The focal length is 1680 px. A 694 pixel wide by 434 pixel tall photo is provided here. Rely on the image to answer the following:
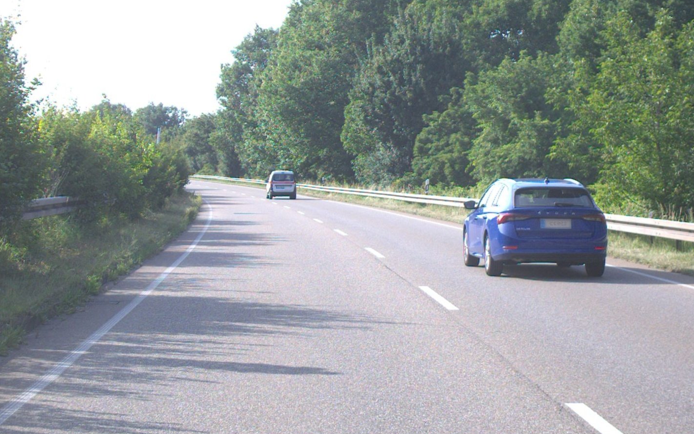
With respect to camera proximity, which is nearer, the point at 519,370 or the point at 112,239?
the point at 519,370

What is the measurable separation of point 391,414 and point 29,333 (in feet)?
16.6

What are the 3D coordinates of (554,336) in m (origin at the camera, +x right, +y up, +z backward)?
(1.94, -1.11, -15.72)

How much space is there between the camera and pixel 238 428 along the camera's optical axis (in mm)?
10017

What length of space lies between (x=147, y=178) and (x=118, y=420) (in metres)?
27.7

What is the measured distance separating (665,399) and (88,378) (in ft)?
13.6

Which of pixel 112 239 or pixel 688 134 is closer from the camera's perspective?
pixel 112 239

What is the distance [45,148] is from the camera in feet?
65.7

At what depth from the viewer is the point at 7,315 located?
49.6 feet

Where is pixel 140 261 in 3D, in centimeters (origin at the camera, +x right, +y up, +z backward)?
(-319, -68, -2576)

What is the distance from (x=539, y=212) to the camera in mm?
23141

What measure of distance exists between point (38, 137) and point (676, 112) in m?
25.9

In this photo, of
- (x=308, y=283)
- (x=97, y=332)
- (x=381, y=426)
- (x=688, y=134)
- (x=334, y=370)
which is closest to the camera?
(x=381, y=426)

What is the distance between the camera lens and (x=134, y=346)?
14642mm

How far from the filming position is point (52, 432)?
9.84 metres

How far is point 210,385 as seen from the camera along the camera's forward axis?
1208 cm

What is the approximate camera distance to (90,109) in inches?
1286

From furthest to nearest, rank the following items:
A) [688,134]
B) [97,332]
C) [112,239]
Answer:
[688,134]
[112,239]
[97,332]

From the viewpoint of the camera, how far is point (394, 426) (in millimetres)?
10169

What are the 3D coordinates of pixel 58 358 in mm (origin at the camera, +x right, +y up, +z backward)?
(-2351, -1147, -13636)

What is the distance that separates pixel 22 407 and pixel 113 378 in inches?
58.2

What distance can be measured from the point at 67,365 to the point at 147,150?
25.5 meters

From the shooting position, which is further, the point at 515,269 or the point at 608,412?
the point at 515,269
